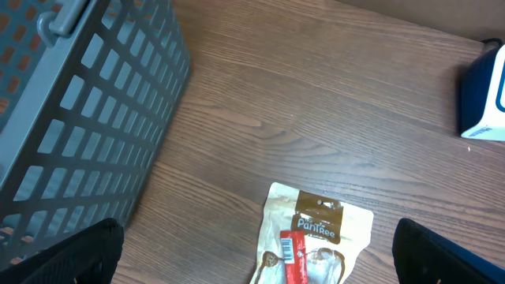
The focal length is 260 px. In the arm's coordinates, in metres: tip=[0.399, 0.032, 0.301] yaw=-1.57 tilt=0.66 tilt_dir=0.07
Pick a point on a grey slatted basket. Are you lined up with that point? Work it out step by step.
Grey slatted basket: pixel (79, 118)
Going straight down, the gripper lands at: (262, 205)
Offset right in the picture ~ -0.144 m
Offset up in the picture ~ 0.073 m
Picture right, in the arm's axes = (cos(yaw), sin(yaw)) = (cos(-1.57), sin(-1.57)) = (0.001, -1.000)
Picture up, in the arm's axes = (-sin(yaw), cos(yaw)) = (1.000, 0.001)
Move = offset right * picture right + offset up * picture up = -0.144 * (0.001, -1.000) + 0.073 * (1.000, 0.001) = (0.073, 0.144) m
Target = tip + move = (0.399, 0.032) + (0.073, 0.144) = (0.472, 0.176) m
Distance to move = sqrt(0.073**2 + 0.144**2) = 0.161 m
Lined up (within 0.02 m)? 0.161 >= 0.02, so no
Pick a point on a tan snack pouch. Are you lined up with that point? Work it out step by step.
Tan snack pouch: pixel (316, 229)
Going straight down, the gripper lands at: (262, 205)
Offset right in the picture ~ 0.075 m
Offset up in the picture ~ -0.031 m
Picture right, in the arm's axes = (cos(yaw), sin(yaw)) = (cos(-1.57), sin(-1.57)) = (0.001, -1.000)
Picture up, in the arm's axes = (-sin(yaw), cos(yaw)) = (1.000, 0.001)
Move = offset right * picture right + offset up * picture up = 0.075 * (0.001, -1.000) + (-0.031) * (1.000, 0.001) = (-0.031, -0.075) m
Target = tip + move = (0.399, 0.032) + (-0.031, -0.075) = (0.368, -0.043) m
Distance to move = sqrt((-0.031)**2 + (-0.075)**2) = 0.081 m
Lined up (within 0.02 m)? 0.081 >= 0.02, so no
